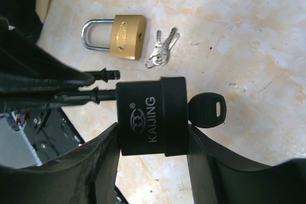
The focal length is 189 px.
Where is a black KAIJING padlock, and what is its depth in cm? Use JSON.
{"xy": [152, 117], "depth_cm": 12.3}
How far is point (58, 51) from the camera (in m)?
0.339
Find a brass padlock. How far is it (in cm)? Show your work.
Position in the image: (127, 36)
Edge pixels: (110, 55), (114, 16)
Apparent size = √((114 - 110)² + (55 - 16)²) = 39 px
Actual size ≈ 5.1 cm
Distance = focal length · actual size / apparent size = 189 · 5.1 / 39 = 24.7 cm
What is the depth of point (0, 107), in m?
0.121
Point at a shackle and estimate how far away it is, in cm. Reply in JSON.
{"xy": [104, 75], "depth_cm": 15.5}
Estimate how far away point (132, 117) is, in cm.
12.3
